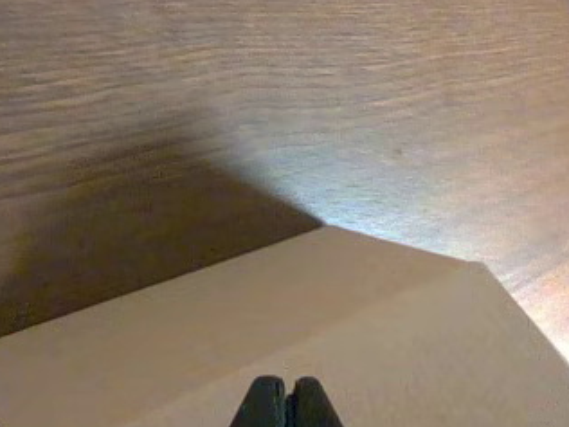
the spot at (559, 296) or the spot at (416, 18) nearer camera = The spot at (416, 18).
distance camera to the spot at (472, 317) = 227 millimeters.
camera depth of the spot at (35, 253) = 244 millimeters.
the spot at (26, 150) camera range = 235 millimeters.
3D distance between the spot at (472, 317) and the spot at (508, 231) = 241 millimeters.
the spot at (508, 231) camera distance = 445 millimeters.
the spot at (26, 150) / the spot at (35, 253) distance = 42 millimeters.
